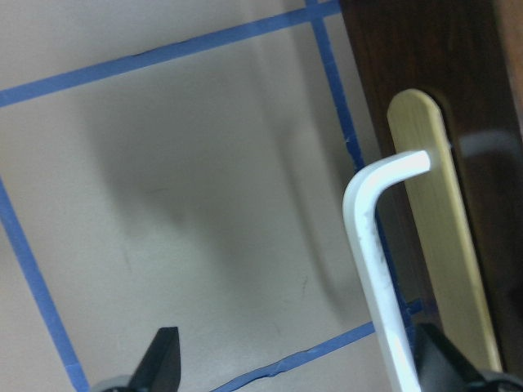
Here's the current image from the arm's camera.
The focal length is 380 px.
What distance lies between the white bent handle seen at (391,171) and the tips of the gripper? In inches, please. ~3.3 in
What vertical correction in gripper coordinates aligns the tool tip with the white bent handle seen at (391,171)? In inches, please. 2.7 in up
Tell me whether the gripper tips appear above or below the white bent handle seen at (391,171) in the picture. below
